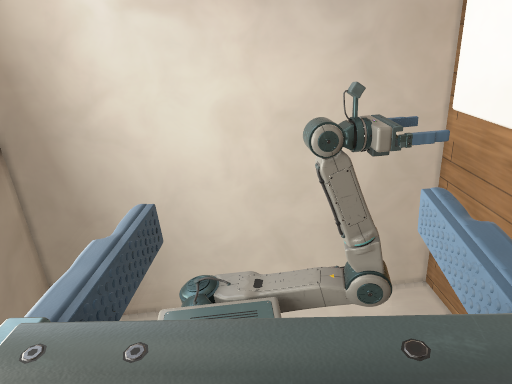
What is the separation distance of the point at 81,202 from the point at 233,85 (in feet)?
3.86

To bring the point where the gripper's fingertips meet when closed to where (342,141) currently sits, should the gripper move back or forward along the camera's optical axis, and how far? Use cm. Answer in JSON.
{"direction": "forward", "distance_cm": 55.3}

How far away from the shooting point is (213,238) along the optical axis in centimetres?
251.4

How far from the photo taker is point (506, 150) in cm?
185.1

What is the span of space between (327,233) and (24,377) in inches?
101.34

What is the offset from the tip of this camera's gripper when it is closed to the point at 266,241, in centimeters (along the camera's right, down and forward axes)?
(5.9, 32.4, 239.5)

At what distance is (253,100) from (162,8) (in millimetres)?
670

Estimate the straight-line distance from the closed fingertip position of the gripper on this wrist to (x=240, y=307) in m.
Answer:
0.72

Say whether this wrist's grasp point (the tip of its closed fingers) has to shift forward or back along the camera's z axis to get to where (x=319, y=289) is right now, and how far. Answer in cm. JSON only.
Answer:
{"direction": "forward", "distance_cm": 69.6}

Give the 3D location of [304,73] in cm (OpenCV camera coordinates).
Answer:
(27.5, -67.3, 214.7)

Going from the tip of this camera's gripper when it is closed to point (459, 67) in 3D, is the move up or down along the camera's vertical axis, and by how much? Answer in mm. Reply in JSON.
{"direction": "up", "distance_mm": 322}

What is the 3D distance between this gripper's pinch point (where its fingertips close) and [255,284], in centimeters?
78.8

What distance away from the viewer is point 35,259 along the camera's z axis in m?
2.42

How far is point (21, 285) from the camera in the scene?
223.8cm

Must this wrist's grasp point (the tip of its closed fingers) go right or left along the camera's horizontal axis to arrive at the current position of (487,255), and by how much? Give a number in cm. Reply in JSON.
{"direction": "right", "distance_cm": 5.4}

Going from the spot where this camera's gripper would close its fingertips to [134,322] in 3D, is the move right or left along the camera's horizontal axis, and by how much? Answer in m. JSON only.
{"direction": "left", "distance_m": 0.037}

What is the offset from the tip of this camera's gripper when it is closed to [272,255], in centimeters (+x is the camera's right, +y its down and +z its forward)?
(10.1, 42.7, 244.3)

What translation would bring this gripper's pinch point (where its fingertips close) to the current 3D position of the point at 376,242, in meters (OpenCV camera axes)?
(0.241, 0.096, 0.633)

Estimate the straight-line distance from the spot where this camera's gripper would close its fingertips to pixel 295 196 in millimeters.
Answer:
2295

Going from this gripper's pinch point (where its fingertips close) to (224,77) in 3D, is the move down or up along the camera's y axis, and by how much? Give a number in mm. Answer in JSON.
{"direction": "up", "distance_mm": 652}
